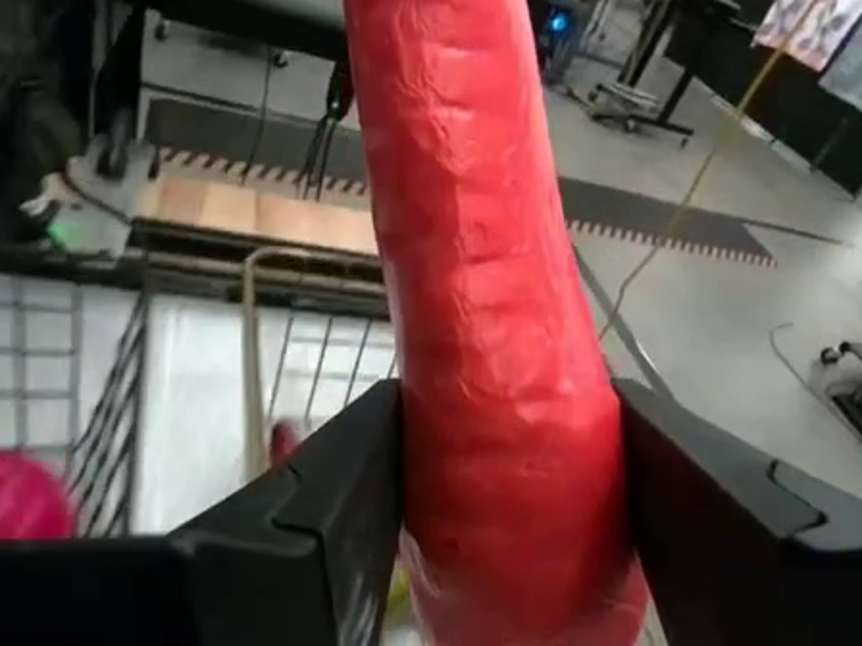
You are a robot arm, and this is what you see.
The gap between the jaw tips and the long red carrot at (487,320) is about 0.024m.
